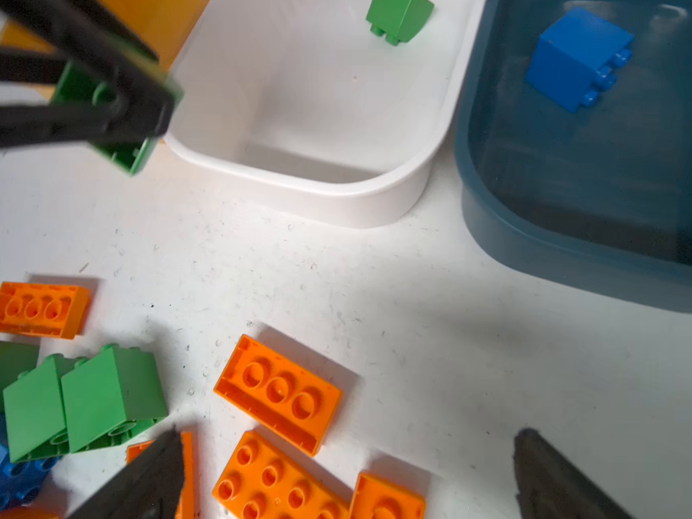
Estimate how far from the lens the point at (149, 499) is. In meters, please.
0.080 meters
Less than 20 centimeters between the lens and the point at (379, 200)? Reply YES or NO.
YES
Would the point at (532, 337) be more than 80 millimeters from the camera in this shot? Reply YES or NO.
YES
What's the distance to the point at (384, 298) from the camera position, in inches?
7.8 inches
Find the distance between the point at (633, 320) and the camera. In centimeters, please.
17.2 centimeters
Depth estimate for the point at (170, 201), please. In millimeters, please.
251 millimeters
